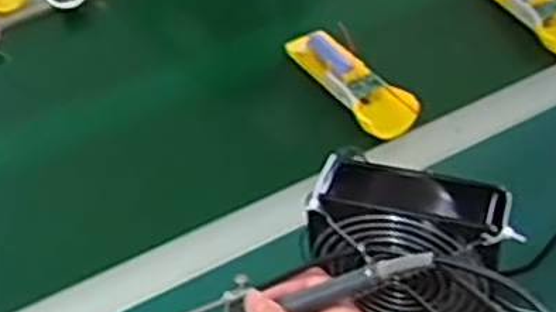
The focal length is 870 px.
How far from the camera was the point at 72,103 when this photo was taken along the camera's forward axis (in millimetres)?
994

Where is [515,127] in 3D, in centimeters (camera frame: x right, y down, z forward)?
(19.4, -2.3, 71.0)

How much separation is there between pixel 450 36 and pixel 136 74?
37.7 cm

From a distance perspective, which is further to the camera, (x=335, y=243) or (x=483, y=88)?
(x=483, y=88)

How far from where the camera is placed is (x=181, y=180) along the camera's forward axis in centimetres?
108.5

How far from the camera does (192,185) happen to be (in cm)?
109.4

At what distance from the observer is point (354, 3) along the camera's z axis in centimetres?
116.3

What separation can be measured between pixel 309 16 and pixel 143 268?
1.976 feet

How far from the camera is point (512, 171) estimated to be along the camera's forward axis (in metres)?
0.736

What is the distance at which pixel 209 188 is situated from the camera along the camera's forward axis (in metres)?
1.099

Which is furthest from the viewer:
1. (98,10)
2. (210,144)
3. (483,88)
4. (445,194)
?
(210,144)

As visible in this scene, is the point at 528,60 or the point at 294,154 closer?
the point at 528,60

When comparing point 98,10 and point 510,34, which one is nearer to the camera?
point 510,34

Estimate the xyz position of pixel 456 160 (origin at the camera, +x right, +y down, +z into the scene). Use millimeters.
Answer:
(149, 4, 726)

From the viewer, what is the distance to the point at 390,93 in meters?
0.745

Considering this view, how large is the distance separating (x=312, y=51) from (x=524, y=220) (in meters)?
0.246

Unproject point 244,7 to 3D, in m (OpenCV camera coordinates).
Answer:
(-0.044, -0.198, 1.166)

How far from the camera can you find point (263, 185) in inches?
43.45

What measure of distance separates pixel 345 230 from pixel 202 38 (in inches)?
28.03

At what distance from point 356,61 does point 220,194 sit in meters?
0.375

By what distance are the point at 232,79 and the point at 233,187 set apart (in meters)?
0.141

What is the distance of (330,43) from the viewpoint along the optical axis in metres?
0.803

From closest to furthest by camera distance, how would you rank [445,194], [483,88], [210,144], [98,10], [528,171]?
1. [445,194]
2. [528,171]
3. [483,88]
4. [98,10]
5. [210,144]
